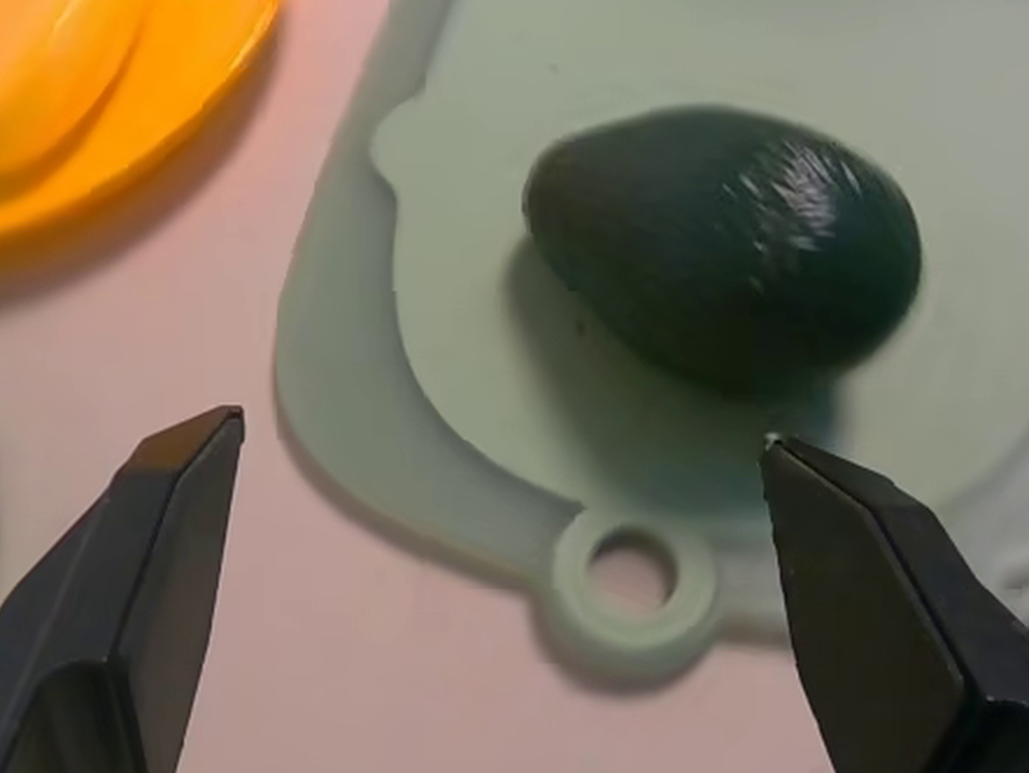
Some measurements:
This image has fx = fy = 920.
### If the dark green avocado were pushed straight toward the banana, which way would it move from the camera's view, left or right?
left

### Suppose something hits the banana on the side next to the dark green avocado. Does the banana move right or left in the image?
left

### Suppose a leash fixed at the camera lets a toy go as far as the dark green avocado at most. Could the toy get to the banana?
no

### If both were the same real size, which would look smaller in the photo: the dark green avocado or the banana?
the banana

